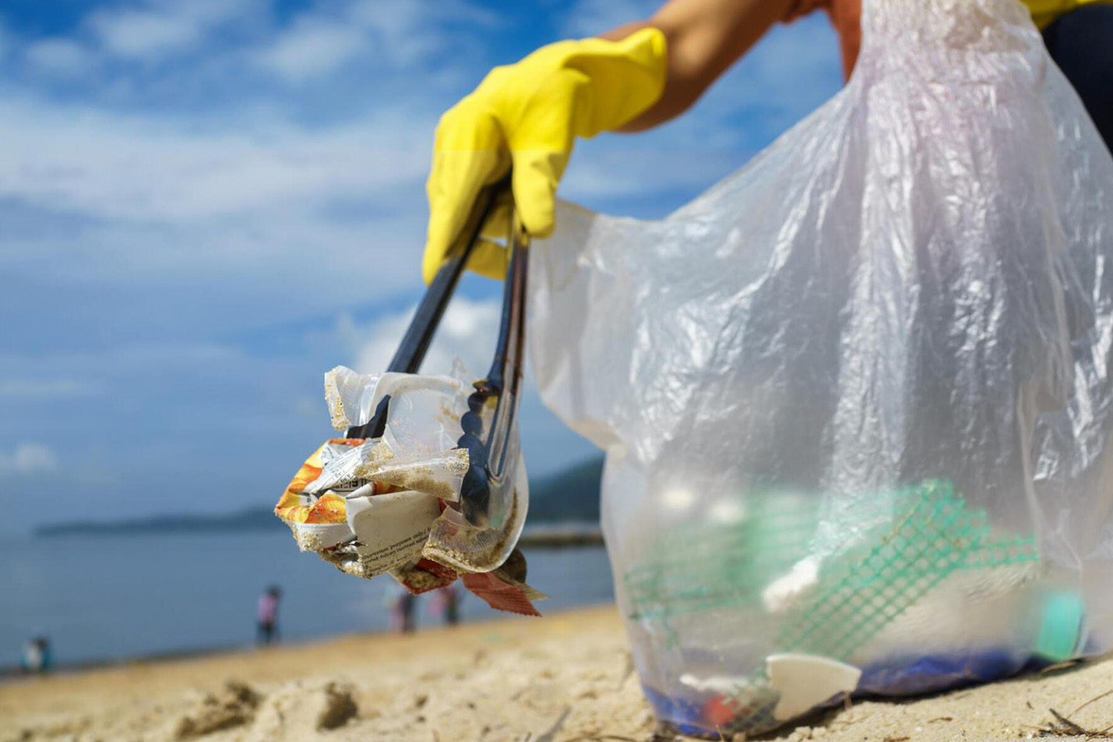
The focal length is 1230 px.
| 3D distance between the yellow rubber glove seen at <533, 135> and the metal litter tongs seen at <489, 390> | 19.9cm |
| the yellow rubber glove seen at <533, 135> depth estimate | 75.0cm |
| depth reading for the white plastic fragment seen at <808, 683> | 63.1cm |
